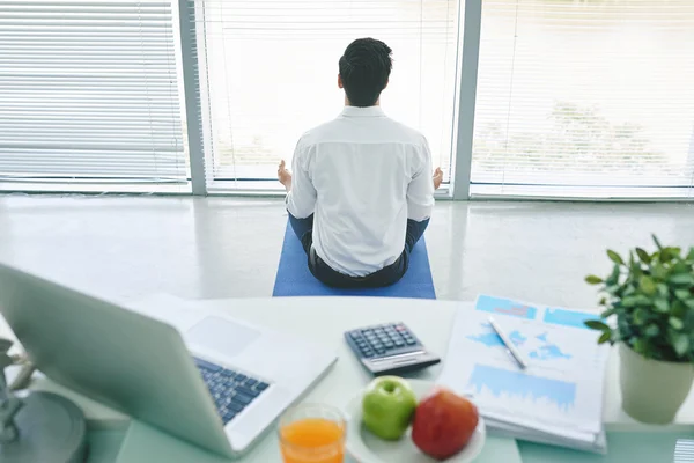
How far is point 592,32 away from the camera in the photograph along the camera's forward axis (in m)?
3.36

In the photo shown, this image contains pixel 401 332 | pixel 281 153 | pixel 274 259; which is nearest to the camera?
pixel 401 332

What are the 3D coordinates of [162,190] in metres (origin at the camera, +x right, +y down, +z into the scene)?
(-1.06, -0.24, 3.79)

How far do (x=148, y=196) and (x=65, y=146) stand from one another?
1.75 ft

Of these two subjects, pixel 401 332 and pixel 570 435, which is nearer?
pixel 570 435

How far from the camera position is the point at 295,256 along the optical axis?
2.19m

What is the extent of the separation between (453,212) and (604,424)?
259 cm

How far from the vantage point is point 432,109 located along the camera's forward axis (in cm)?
353

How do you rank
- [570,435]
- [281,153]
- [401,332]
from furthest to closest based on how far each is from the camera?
[281,153], [401,332], [570,435]

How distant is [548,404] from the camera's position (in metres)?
1.03

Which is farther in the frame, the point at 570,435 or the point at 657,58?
the point at 657,58

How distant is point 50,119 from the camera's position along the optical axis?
3682mm

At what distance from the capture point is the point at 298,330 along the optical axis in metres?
1.27

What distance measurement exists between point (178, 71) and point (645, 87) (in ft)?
8.15

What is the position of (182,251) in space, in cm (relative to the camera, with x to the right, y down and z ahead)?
(-78, 10, 313)

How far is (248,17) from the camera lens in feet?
11.1

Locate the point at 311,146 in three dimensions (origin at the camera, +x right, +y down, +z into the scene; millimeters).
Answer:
(-108, -261, 2025)

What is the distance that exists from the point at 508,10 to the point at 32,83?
2566 millimetres

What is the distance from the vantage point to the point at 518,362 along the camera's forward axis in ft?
3.72

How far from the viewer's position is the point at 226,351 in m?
1.16

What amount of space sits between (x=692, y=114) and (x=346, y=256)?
97.6 inches

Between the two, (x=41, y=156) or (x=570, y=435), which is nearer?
(x=570, y=435)

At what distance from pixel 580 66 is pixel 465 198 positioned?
911mm
